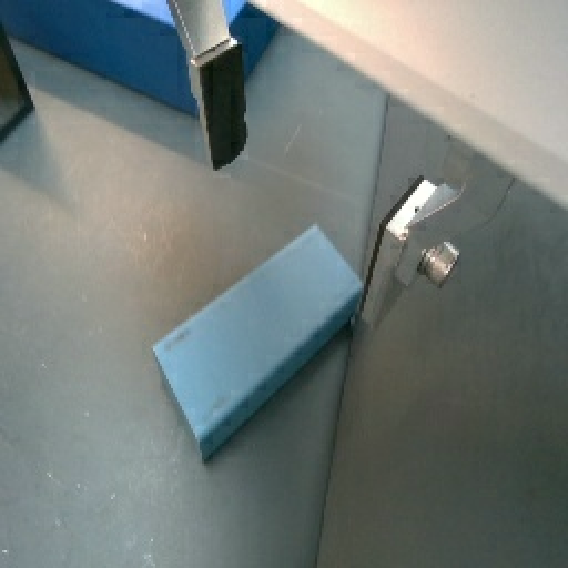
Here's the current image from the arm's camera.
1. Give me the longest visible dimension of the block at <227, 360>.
Around 9.8 cm
